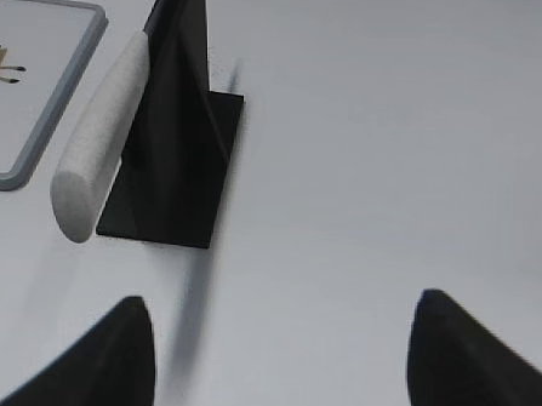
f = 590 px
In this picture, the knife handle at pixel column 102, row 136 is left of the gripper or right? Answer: Left.
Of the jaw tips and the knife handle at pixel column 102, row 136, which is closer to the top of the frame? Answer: The knife handle at pixel column 102, row 136.
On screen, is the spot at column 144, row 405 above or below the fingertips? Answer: Below.
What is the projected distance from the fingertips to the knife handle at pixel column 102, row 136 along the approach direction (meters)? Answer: Roughly 0.162 m.
